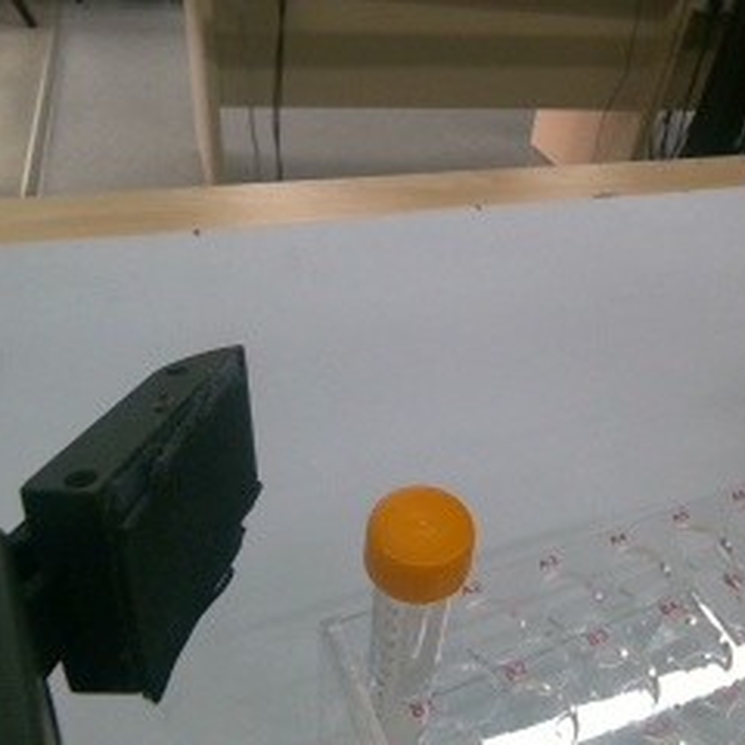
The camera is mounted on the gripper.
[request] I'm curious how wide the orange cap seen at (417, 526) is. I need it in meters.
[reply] 0.019m
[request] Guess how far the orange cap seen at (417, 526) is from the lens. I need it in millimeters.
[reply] 127mm
